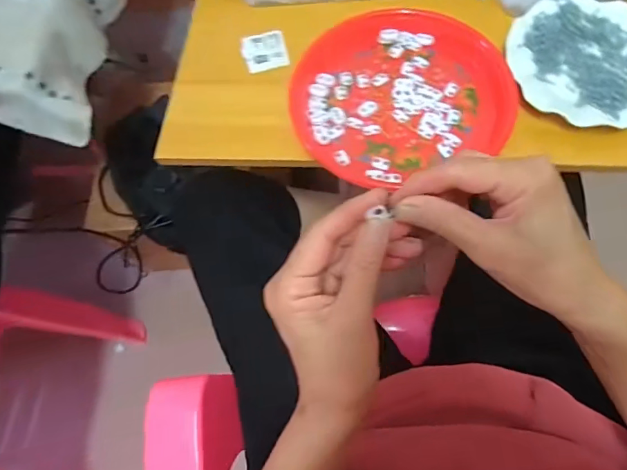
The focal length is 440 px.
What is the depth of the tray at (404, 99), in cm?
51.3
